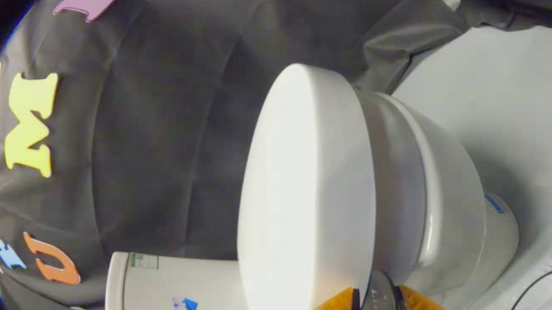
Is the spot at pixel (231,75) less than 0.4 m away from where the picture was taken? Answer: No
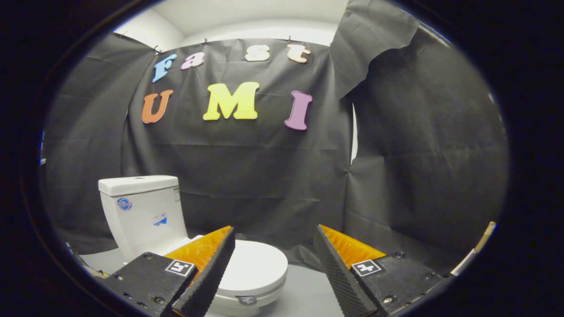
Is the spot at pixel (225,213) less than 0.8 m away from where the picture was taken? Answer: No
